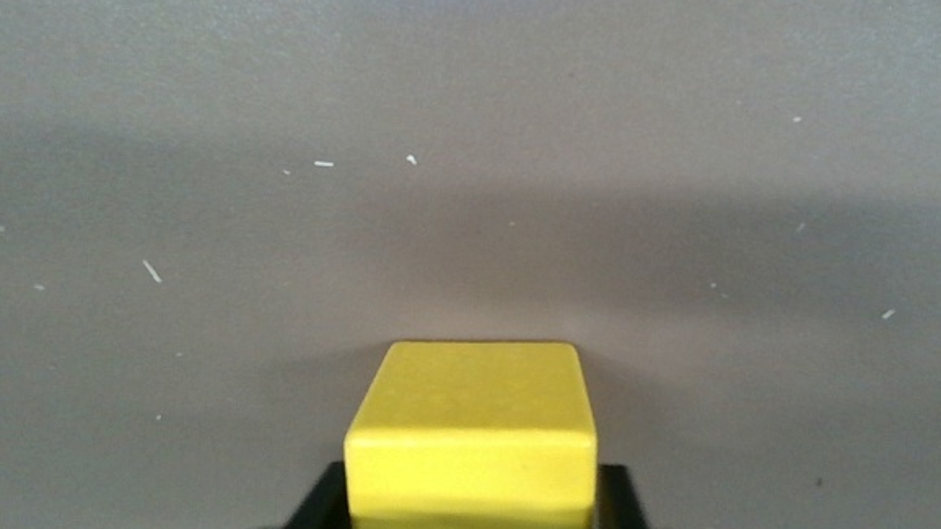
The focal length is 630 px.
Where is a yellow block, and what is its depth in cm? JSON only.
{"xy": [472, 437], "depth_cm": 12.7}
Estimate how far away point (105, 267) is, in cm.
16.2
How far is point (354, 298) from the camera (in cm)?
16.5
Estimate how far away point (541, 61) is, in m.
0.150
